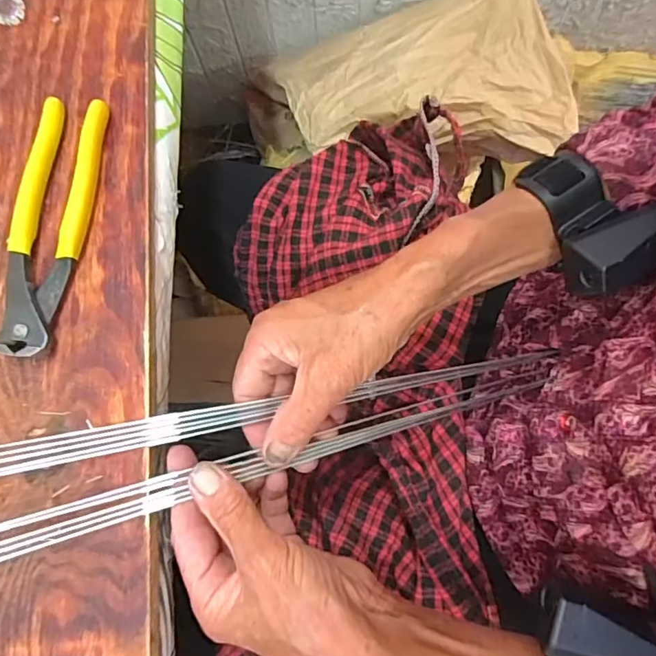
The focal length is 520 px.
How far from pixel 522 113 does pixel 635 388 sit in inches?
23.56

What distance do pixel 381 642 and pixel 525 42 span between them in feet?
2.659

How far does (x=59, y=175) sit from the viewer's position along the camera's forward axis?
12.93 inches

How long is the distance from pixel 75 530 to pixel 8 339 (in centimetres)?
11.3

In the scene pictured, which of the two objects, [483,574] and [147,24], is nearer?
[147,24]

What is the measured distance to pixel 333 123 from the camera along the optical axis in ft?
2.533

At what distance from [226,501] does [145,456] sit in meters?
0.055

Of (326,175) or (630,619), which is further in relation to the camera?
(326,175)

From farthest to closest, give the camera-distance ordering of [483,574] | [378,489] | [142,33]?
[378,489] > [483,574] > [142,33]

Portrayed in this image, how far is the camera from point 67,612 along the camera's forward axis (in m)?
0.272

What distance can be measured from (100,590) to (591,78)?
122.2cm

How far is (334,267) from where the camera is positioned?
447 mm

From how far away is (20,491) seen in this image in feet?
0.942

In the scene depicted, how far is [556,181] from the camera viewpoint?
295 millimetres

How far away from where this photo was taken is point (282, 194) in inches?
18.70

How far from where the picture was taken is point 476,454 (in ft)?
1.324

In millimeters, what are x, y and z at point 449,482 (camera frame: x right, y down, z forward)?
(93, 118, 398)

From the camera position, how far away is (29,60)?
0.347m

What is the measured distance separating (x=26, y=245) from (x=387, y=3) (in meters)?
0.833

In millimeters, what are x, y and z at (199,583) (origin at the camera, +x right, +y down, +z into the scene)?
(-67, 133, 273)

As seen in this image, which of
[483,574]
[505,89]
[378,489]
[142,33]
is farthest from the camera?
[505,89]

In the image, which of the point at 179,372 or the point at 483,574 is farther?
the point at 179,372

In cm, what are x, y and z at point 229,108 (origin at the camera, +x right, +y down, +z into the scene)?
(-21.4, -47.7, 111.3)
